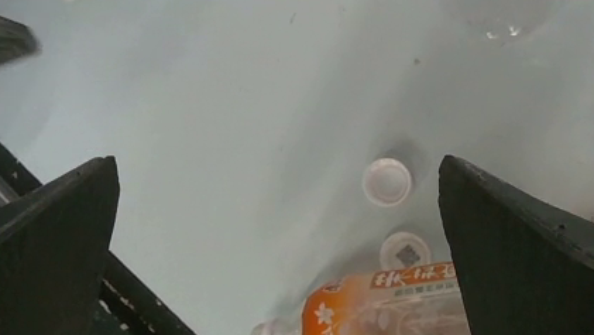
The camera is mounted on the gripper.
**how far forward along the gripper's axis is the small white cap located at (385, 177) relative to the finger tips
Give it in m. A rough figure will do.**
0.11 m

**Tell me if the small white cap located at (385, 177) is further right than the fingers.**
yes

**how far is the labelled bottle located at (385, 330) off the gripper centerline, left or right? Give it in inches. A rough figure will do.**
right by 2 in

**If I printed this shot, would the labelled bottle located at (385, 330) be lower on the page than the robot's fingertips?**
yes

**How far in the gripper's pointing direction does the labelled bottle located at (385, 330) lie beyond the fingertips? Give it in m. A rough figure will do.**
0.01 m

